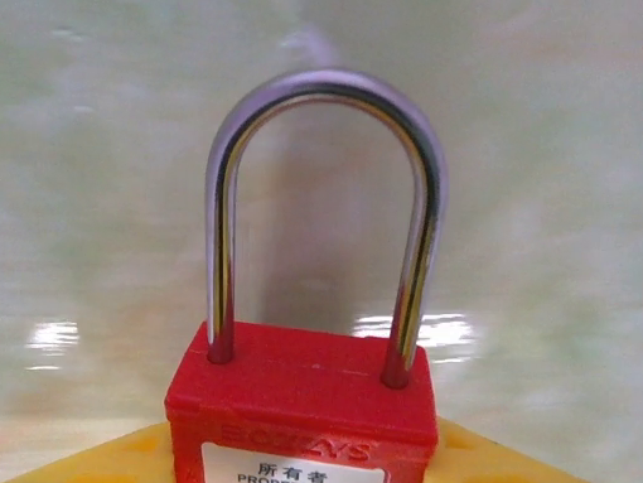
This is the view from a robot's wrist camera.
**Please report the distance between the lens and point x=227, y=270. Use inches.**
Relative to the camera, point x=227, y=270 sits at a depth of 2.8 in.

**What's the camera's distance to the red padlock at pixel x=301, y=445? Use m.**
Along the camera's viewing axis, the red padlock at pixel x=301, y=445 is 0.070 m out.

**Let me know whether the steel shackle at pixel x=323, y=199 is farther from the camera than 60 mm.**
yes

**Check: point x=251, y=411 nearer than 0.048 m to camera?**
no

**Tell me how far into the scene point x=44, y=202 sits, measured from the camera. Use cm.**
Measured from the camera, point x=44, y=202 is 7.7 cm away.

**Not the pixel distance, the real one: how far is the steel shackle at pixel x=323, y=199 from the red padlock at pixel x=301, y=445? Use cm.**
The vector from the steel shackle at pixel x=323, y=199 to the red padlock at pixel x=301, y=445 has a length of 4.2 cm.

